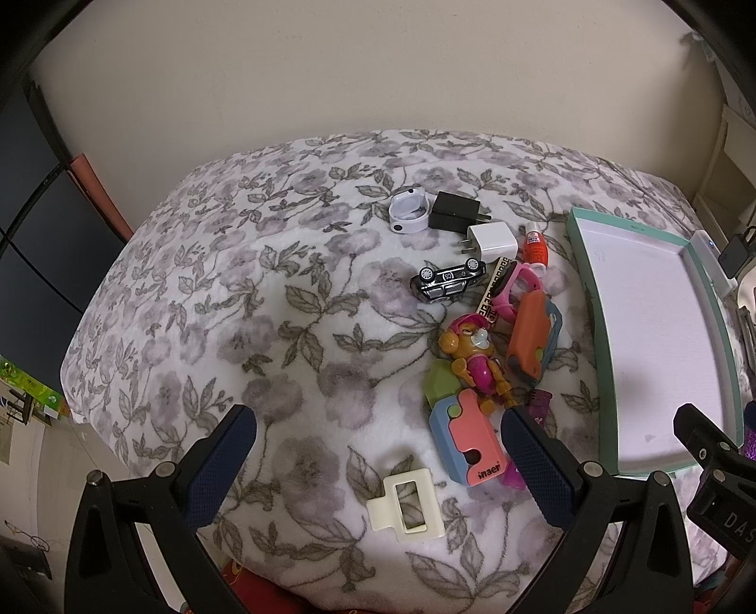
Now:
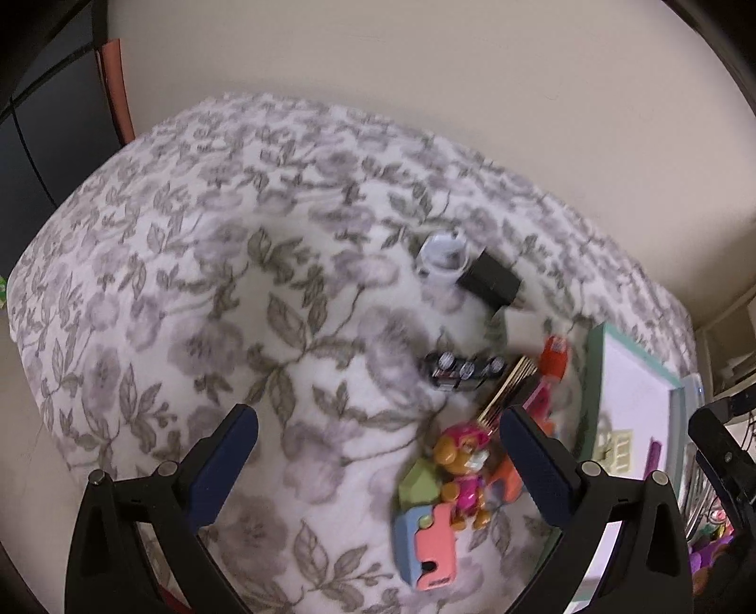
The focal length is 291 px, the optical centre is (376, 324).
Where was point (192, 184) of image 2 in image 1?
[201, 239]
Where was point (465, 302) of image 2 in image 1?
[440, 237]
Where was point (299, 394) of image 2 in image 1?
[324, 344]
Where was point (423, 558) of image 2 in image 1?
[463, 449]
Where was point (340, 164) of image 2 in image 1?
[312, 181]
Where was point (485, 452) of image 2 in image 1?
[483, 329]
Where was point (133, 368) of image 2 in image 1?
[191, 378]
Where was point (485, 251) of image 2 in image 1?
[442, 191]
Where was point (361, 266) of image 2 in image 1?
[349, 242]
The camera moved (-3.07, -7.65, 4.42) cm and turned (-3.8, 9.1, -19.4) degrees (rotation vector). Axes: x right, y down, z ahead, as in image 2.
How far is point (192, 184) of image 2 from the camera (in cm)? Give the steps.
In image 1: (201, 239)
Lens distortion: too large to triangulate
Depth by eye ~ 30.6 cm
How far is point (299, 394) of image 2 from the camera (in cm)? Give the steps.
In image 1: (324, 344)
Lens distortion: small
With the camera's turn undone = (324, 344) rotated by (3.8, -9.1, 19.4) degrees = (275, 298)
Shift in y = 298 - 394 = -96 px
Pixels from centre = 298 - 324 = -26 px
Depth = (focal length * move down - pixels from centre * move ahead) / shift = (291 * (-7.65) - (-26) * 4.42) / (-96) = (-2226.15 - (-114.92)) / (-96) = -2111.23 / (-96) = 22.0 cm
